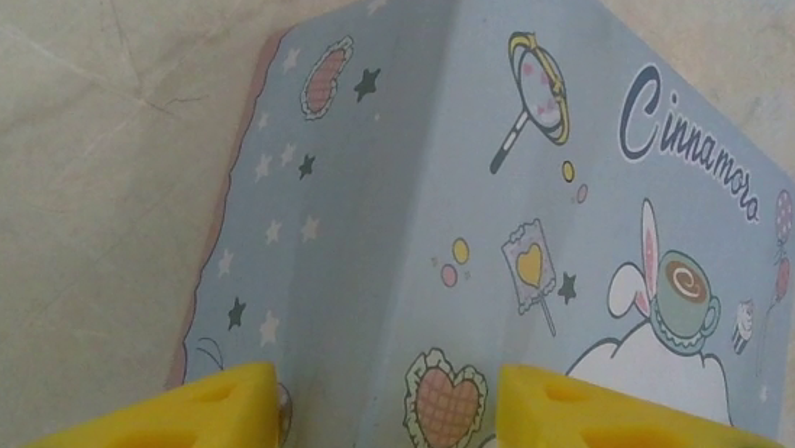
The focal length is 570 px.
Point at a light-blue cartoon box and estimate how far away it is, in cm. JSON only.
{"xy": [477, 181], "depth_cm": 9.3}
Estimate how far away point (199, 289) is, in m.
0.135
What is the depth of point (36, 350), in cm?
11.6
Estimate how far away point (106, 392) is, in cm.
12.4
